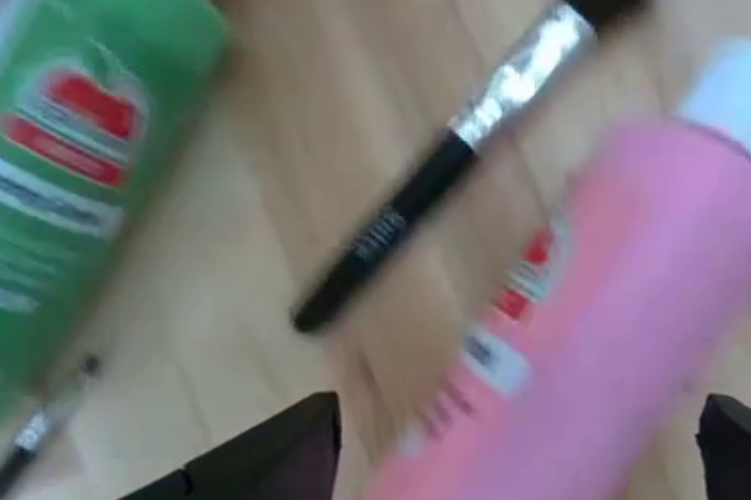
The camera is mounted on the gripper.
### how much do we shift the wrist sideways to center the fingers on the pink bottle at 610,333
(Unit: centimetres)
right: 2.1 cm

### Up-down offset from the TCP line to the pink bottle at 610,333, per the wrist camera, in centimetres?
up: 0.7 cm

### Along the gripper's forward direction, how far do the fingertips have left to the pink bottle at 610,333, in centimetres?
2.2 cm

